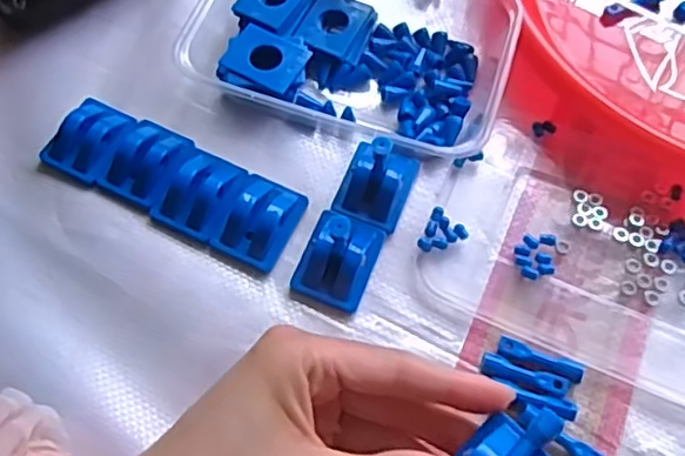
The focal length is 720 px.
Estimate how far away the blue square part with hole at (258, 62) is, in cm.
39.0
